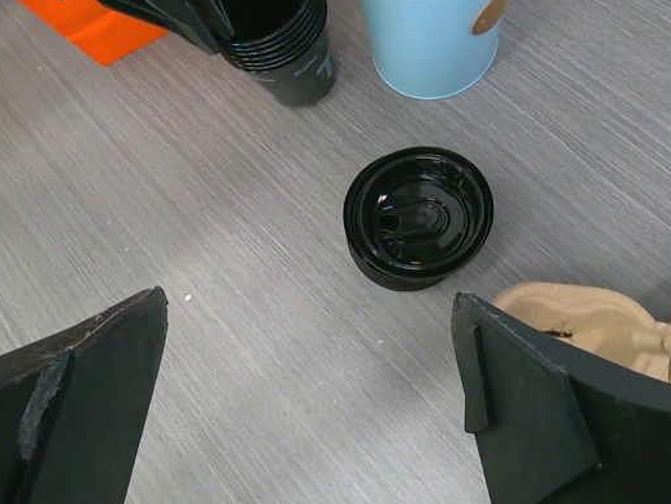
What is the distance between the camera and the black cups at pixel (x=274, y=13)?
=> I'd estimate 38.1 cm.
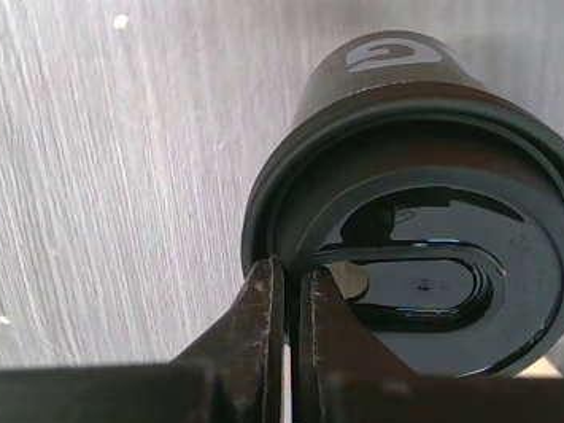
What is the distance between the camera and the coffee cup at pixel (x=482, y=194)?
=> I'd estimate 12.6 cm.
